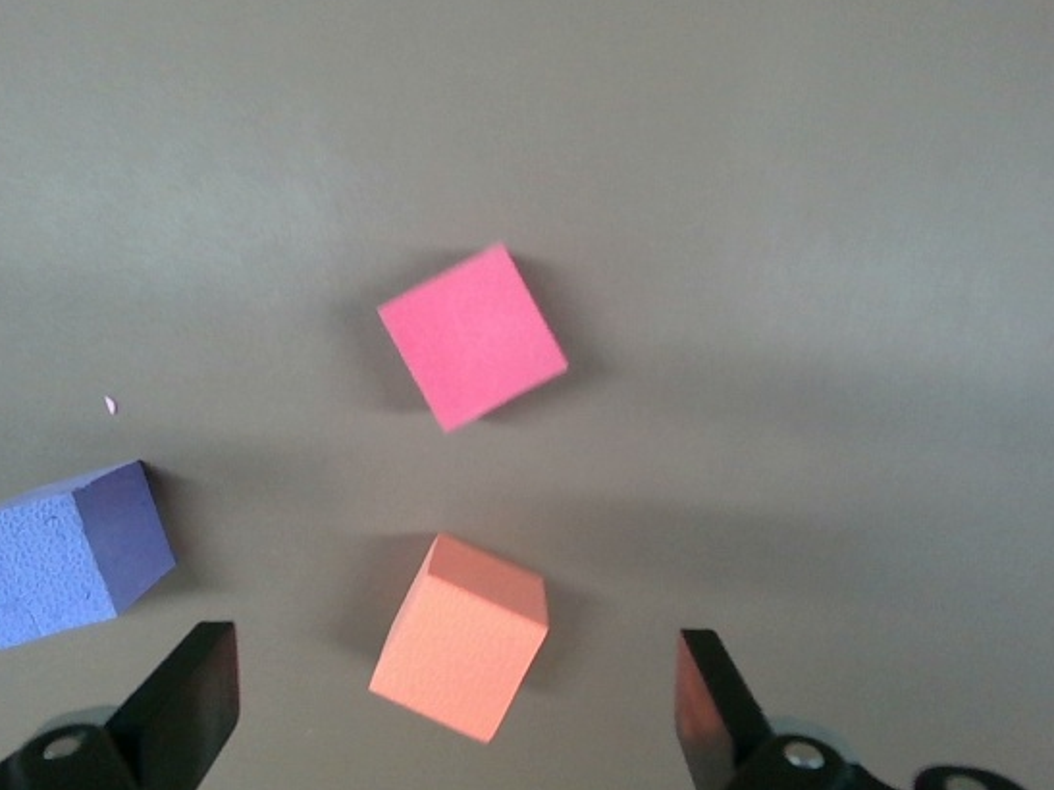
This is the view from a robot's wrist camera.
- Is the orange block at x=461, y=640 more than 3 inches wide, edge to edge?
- no
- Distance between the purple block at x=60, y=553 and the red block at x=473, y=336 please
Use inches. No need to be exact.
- approx 8 inches
